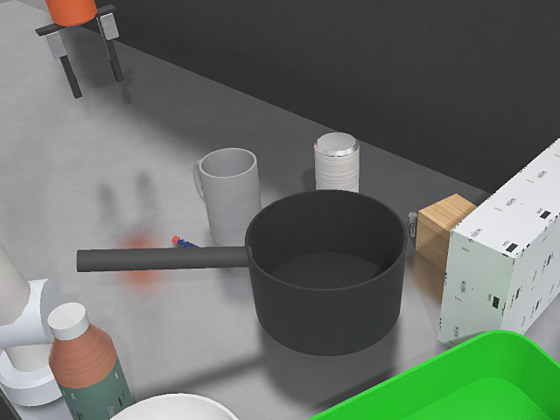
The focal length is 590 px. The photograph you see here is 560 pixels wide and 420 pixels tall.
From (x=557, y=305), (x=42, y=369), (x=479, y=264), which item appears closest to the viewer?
(x=479, y=264)

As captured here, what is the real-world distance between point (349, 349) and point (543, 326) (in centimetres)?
20.8

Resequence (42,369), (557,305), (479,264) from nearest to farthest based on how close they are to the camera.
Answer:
(479,264) → (42,369) → (557,305)

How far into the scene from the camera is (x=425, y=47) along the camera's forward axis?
3.010 ft

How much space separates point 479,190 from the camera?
833 mm

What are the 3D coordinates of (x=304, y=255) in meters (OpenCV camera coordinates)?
(0.031, 0.056, 0.739)

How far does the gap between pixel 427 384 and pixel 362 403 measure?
0.235 ft

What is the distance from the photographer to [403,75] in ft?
3.193

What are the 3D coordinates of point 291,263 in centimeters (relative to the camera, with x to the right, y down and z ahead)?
(1.4, 6.6, 72.8)

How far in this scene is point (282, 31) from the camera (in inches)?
44.98

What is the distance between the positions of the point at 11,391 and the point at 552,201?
0.547 metres

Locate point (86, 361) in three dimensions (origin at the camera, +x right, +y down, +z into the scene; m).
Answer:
(-0.159, 0.125, 0.488)

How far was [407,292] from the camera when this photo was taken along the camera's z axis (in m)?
0.680

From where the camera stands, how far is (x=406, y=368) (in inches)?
23.36

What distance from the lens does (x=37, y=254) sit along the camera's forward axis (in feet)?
2.577

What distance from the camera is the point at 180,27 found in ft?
4.579

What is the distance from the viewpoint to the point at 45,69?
132.3cm

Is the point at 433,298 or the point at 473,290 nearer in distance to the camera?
the point at 473,290

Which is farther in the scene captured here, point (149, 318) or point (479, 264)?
point (149, 318)

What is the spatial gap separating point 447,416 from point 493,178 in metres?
0.492

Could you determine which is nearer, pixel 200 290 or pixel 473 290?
pixel 473 290

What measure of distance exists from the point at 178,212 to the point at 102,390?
0.366 meters

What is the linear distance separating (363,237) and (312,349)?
162 mm
